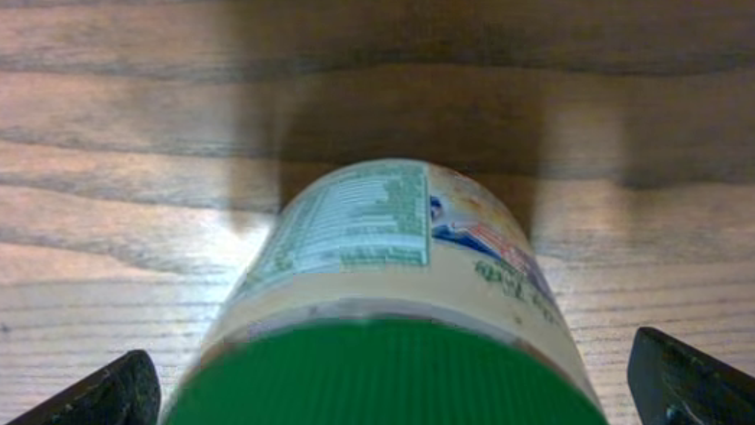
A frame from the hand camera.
**Using a depth slice that isolates whichever of the printed label at pixel (x=355, y=226) and the green lid at pixel (x=386, y=391) is nearer, would the slice exclude the green lid at pixel (x=386, y=391)?**
no

**When rendering a z-buffer whose values increase with distance from the camera, which has the smaller value, the printed label at pixel (x=355, y=226) or the green lid at pixel (x=386, y=391)?**
the green lid

